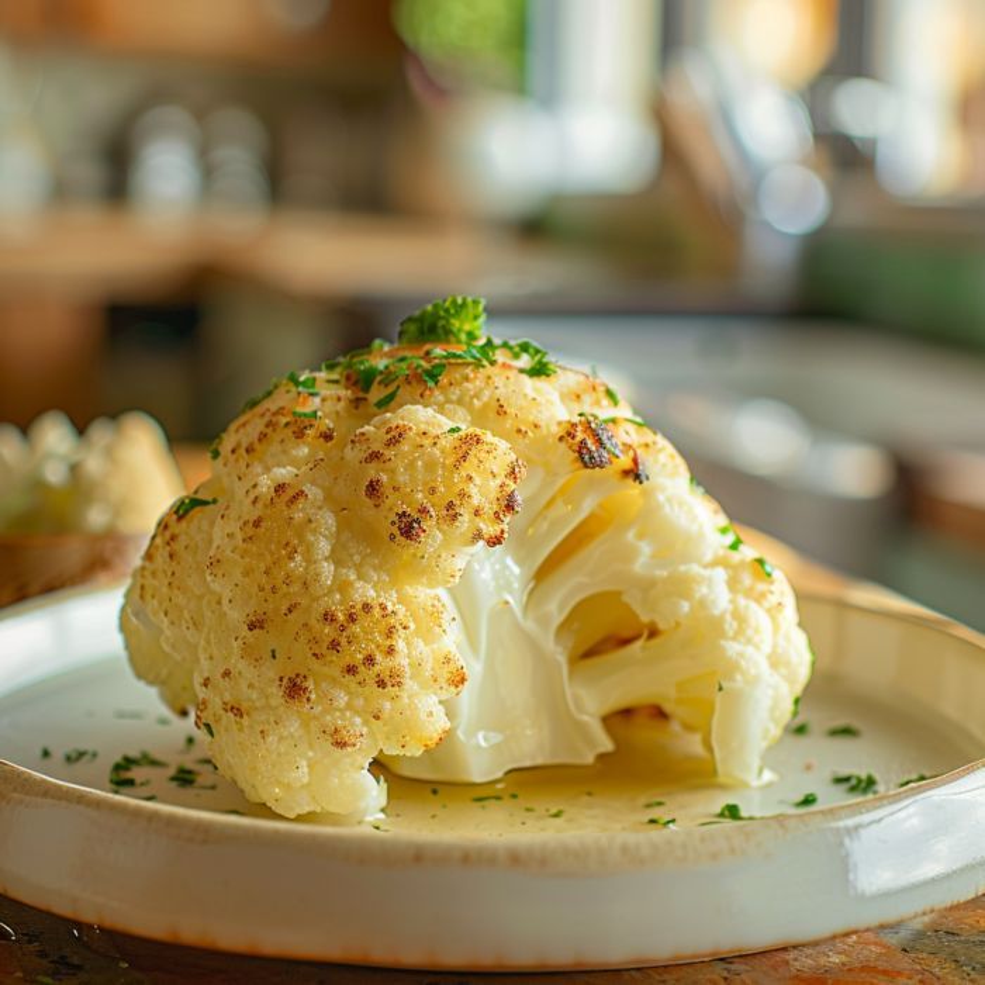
Operator: Determine the length of the green herb garnish located at (x=445, y=321). Report lengths in cm. Format: JSON
Robot: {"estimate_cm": 1.9}
Operator: Width across the whole cauliflower located at (x=438, y=586), please. Report lengths in cm. Format: JSON
Robot: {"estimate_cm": 13.0}
Operator: How far does the whole cauliflower located at (x=438, y=586) sit from the green herb garnish located at (x=445, y=321)? Report lengths in cm. Format: JSON
Robot: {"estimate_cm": 6.7}
